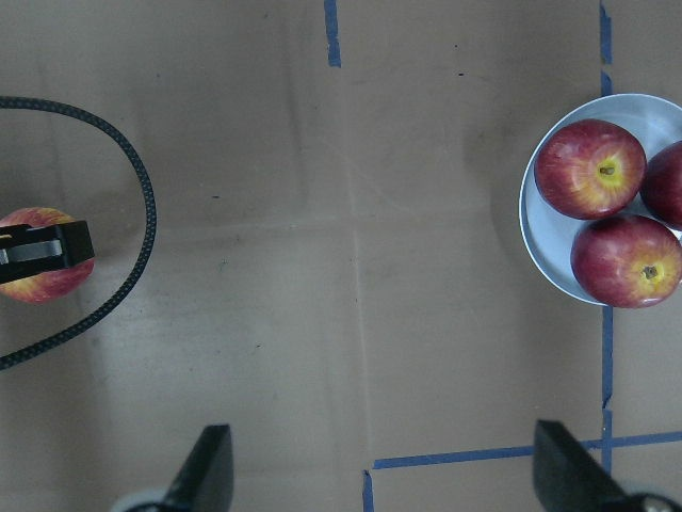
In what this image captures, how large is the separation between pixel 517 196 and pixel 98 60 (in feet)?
1.247

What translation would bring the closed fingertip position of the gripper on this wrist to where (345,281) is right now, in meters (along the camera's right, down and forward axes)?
(-0.009, -0.037, 0.290)

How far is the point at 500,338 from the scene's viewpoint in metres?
0.461

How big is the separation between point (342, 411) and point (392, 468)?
7.7 cm

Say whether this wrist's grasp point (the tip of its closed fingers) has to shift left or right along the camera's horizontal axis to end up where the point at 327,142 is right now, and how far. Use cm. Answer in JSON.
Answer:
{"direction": "left", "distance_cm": 2.5}

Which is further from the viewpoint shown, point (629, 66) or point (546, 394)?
point (546, 394)

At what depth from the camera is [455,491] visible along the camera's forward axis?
483 mm

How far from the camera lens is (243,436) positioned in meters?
0.470

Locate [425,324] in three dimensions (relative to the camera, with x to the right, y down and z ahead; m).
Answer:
(0.077, 0.062, 0.457)

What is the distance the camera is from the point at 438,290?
45.3 centimetres

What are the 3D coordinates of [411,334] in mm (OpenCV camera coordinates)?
(64, 71, 459)

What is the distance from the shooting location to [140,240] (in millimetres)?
441

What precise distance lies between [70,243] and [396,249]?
0.848 ft

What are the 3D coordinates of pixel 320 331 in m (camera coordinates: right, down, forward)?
(-0.020, 0.068, 0.456)

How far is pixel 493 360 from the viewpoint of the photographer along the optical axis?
1.522 feet

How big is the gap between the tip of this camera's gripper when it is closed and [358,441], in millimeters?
334

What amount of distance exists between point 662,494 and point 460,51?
466 mm

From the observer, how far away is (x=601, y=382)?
1.539ft

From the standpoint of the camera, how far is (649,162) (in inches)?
16.43

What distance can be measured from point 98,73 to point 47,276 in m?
0.179

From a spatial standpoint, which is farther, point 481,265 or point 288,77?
point 481,265

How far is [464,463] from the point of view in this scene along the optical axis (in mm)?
479

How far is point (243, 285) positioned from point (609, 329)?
342 mm

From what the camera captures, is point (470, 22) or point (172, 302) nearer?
point (470, 22)

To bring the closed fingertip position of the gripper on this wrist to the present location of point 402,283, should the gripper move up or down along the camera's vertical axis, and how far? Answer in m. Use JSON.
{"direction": "up", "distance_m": 0.035}
